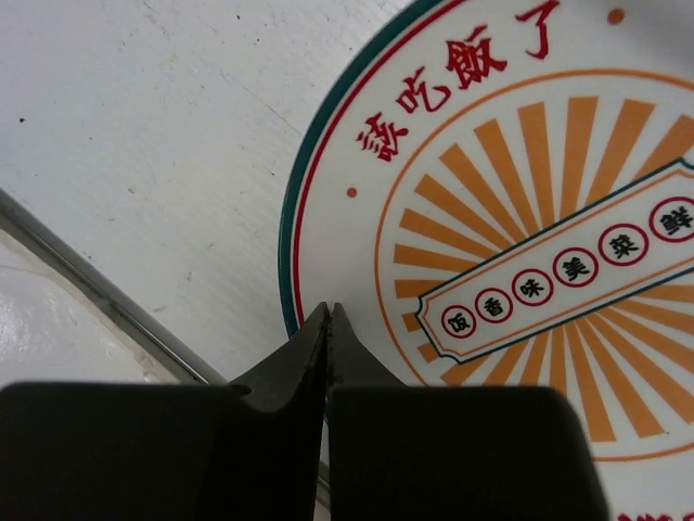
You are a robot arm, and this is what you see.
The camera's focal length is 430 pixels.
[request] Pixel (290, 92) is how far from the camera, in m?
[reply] About 0.138 metres from the camera.
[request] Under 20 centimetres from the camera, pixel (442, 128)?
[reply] Yes.
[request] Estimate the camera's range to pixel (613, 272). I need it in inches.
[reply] 4.9 inches, roughly.
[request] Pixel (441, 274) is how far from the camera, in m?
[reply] Roughly 0.138 metres from the viewpoint.
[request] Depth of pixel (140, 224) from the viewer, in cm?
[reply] The camera is 15.5 centimetres from pixel (140, 224).
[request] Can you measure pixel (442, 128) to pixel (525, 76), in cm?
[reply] About 2.6 centimetres apart.
